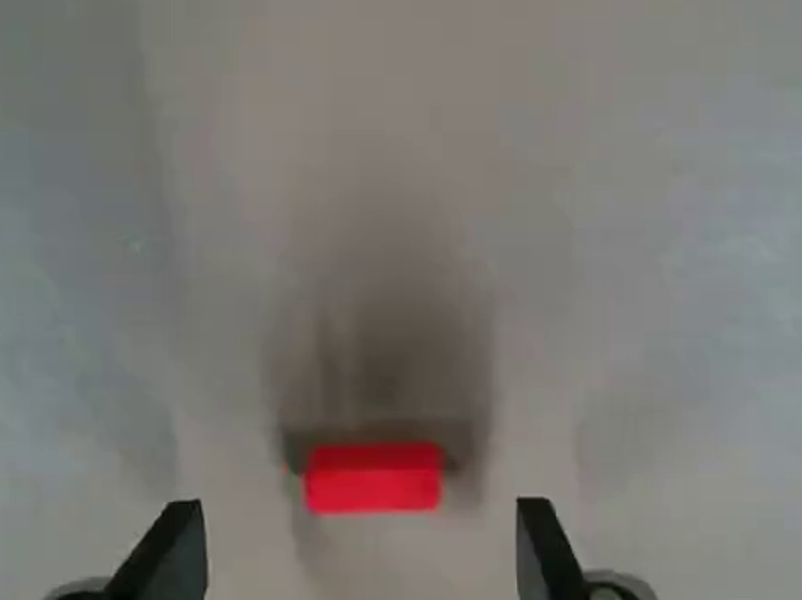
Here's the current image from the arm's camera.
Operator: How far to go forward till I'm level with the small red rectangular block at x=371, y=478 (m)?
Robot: 0.006 meters
